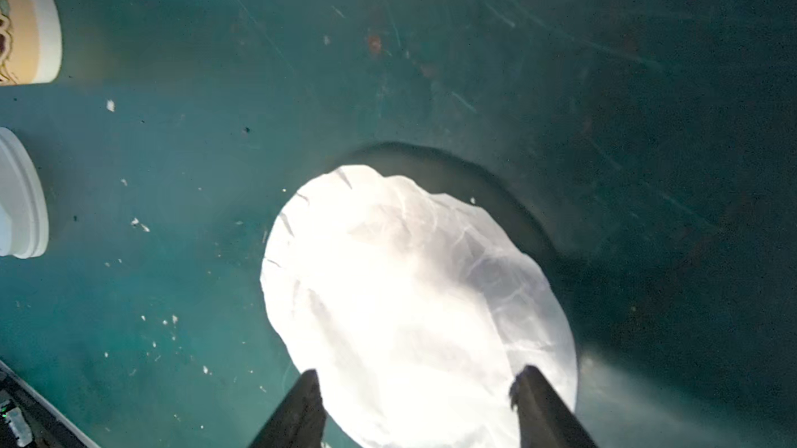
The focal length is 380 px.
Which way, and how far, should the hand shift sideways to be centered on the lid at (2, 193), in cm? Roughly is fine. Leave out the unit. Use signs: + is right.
-27
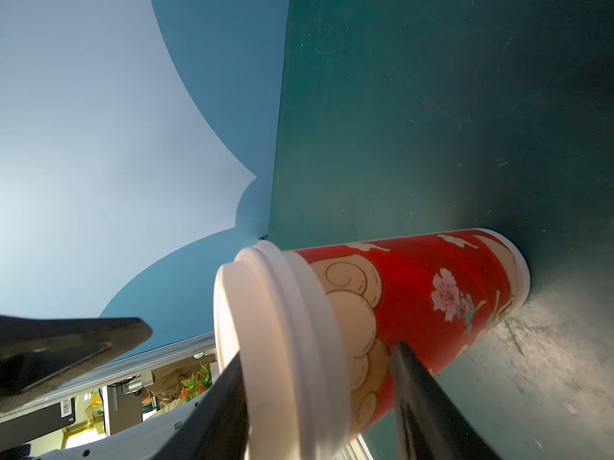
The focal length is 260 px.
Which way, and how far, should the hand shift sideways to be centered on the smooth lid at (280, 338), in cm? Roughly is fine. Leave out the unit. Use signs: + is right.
-1
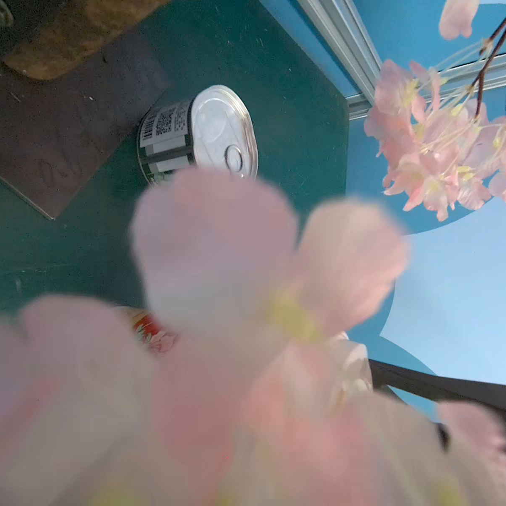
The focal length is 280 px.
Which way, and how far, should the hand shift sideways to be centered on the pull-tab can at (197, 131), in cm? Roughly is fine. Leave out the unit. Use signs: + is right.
-4
